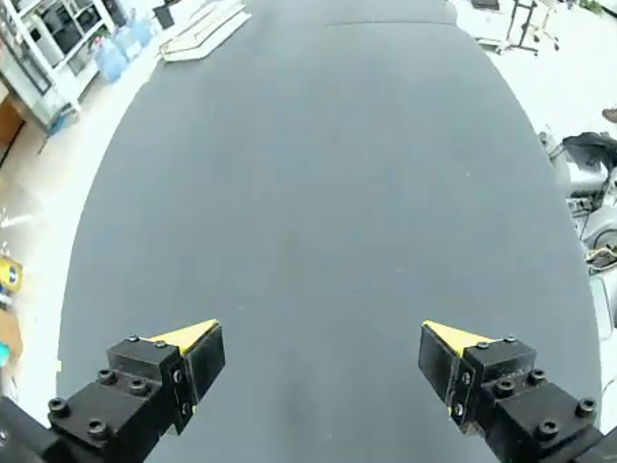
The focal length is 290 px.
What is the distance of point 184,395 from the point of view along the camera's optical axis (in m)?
0.075

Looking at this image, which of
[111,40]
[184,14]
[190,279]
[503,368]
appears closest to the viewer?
[503,368]

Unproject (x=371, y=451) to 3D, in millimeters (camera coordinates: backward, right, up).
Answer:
(-191, 52, -190)

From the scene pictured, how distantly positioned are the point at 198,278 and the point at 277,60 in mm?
379

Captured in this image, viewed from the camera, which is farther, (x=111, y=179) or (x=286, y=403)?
(x=111, y=179)

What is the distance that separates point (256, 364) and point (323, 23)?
1.953 ft

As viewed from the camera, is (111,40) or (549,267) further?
(111,40)

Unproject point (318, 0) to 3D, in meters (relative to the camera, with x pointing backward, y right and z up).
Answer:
(-0.544, 0.017, 0.569)

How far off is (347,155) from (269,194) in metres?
0.099

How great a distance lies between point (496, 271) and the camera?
235 mm

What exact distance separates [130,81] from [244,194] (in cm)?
301.3

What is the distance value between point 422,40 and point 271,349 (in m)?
0.534

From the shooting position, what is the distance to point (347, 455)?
19.3cm

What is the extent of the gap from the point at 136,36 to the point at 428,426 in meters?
3.894

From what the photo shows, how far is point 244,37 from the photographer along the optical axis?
1.654 feet

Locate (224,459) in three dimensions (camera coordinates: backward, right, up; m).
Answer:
(-0.204, -0.084, -0.219)

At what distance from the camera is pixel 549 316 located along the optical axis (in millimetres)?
203

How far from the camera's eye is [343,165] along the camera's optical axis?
314 mm

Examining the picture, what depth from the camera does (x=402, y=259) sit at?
0.260 m

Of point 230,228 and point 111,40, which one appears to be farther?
point 111,40

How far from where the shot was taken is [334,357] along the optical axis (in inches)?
9.22

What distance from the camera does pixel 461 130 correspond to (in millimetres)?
309

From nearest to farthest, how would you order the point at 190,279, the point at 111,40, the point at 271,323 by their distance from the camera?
the point at 271,323 → the point at 190,279 → the point at 111,40
